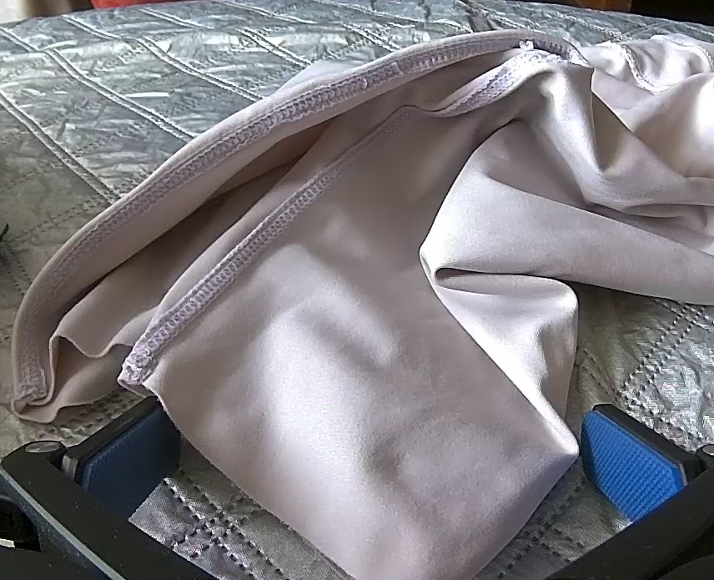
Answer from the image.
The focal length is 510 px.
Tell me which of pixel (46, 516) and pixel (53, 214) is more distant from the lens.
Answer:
pixel (53, 214)
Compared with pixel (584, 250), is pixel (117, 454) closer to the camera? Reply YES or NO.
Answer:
YES
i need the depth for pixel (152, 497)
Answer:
5.0 inches
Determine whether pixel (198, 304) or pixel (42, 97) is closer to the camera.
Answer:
pixel (198, 304)
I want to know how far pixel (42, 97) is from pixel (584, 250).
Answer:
13.7 inches
